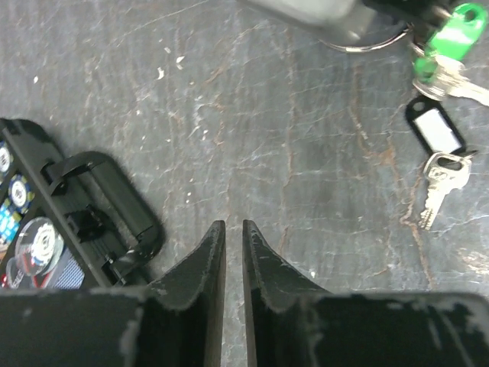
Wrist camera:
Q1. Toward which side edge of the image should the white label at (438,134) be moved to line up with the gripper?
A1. left

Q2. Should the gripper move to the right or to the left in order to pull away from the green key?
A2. left

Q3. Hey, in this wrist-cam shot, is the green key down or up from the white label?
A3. up

